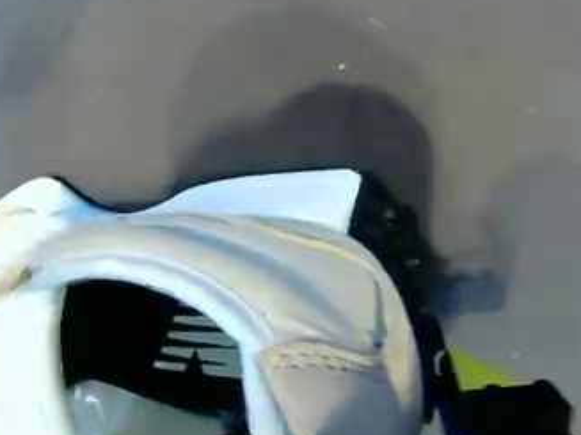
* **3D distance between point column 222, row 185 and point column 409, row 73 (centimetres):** 8
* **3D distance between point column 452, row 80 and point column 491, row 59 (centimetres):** 2
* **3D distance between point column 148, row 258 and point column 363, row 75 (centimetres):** 10
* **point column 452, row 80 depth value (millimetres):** 130
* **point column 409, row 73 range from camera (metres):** 0.13
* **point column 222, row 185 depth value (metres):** 0.15
